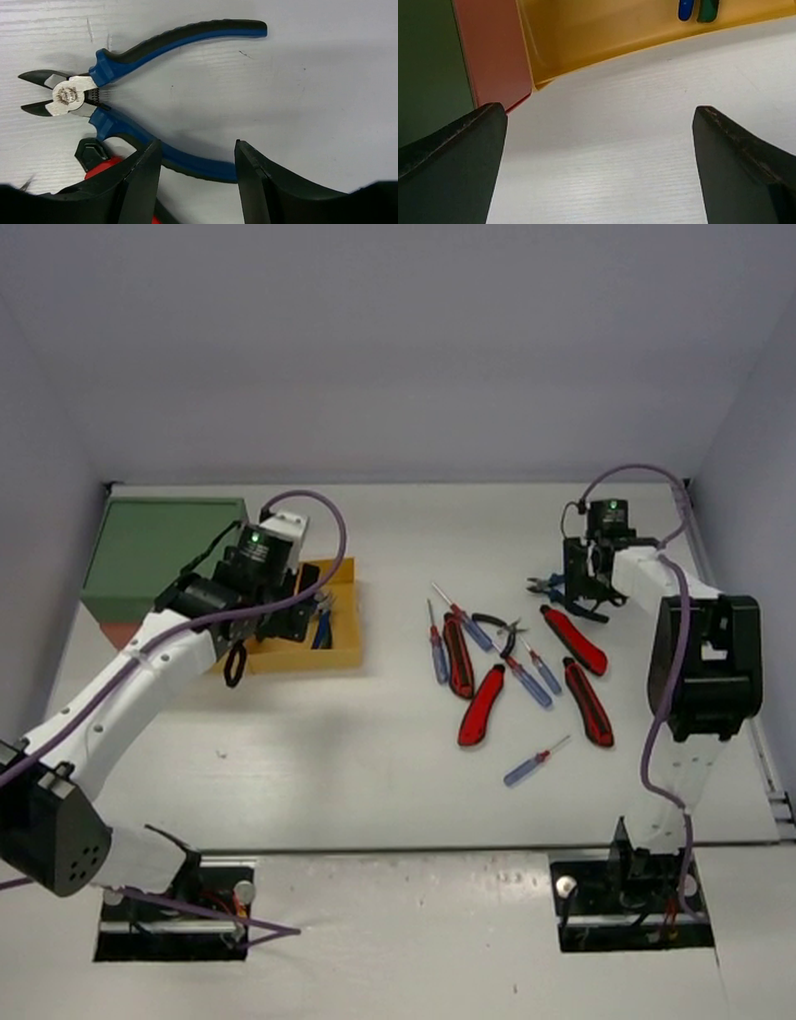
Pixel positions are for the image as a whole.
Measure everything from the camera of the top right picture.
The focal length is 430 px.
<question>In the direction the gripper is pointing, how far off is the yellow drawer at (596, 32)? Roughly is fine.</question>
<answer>~5 in</answer>
